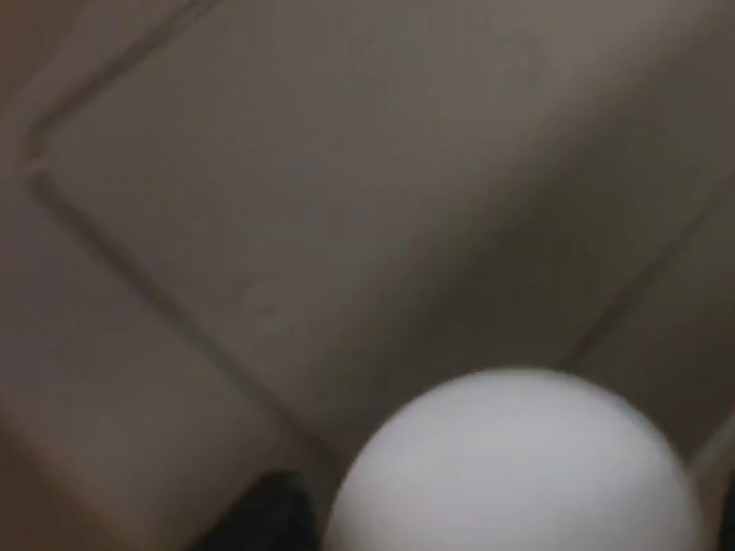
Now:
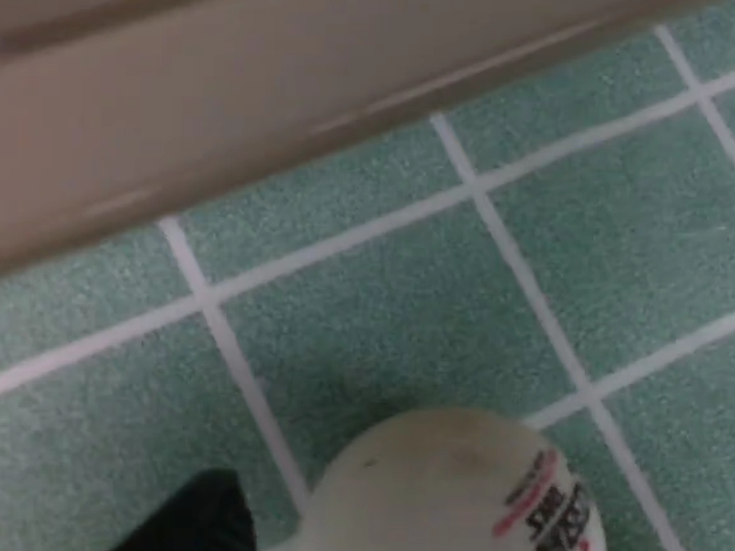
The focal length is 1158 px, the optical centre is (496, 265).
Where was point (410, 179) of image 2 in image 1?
out of view
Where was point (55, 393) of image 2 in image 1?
out of view
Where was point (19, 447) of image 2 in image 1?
out of view
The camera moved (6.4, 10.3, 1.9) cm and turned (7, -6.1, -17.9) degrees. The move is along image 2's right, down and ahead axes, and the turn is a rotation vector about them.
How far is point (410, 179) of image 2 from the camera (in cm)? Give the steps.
In image 1: out of view, so can't triangulate
Depth by eye ≈ 19.1 cm
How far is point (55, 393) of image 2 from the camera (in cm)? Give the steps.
In image 1: out of view, so can't triangulate
Depth by eye ≈ 16.6 cm
